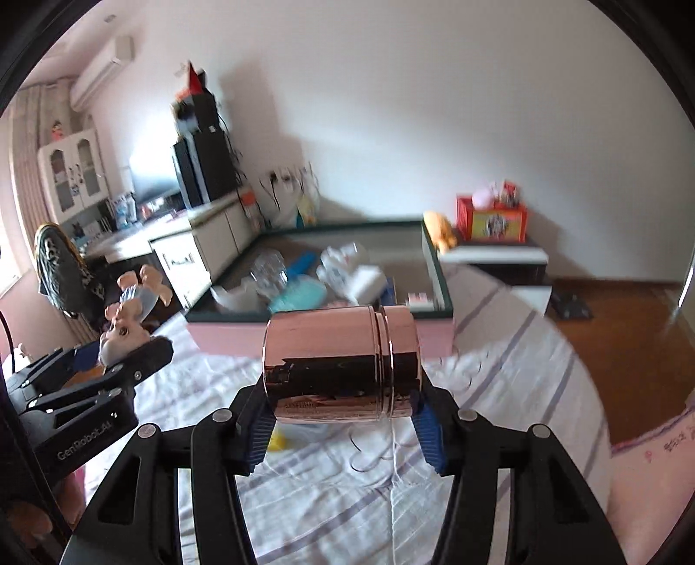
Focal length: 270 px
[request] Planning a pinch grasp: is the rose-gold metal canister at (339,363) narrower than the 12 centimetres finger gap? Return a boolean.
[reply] True
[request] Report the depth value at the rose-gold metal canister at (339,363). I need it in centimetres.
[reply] 9 centimetres
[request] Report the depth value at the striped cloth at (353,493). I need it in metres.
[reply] 0.15 metres
